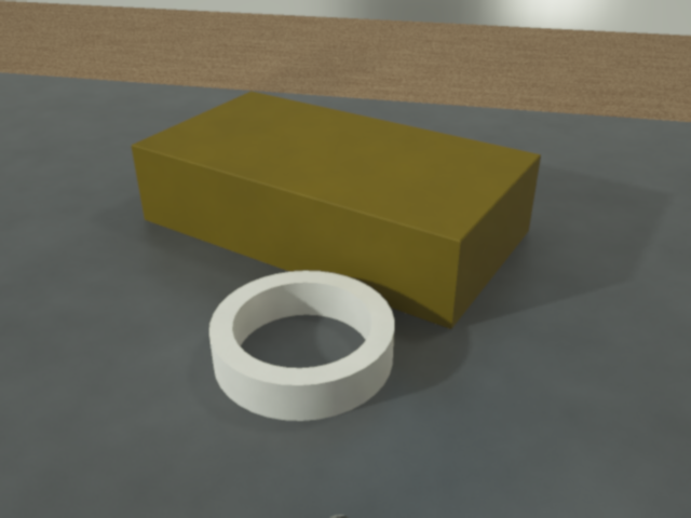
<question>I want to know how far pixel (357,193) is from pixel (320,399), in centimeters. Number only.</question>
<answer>13.8</answer>
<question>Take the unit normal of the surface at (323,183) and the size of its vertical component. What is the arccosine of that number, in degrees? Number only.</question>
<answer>0</answer>
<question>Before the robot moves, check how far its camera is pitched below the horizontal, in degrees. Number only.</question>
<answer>33</answer>
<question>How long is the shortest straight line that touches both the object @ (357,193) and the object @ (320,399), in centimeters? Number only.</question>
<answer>1.4</answer>
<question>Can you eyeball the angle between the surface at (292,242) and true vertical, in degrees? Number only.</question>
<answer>0</answer>
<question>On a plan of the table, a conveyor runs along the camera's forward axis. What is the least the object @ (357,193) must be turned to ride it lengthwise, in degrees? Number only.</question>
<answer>58</answer>
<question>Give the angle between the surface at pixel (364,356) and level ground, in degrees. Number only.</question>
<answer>0</answer>
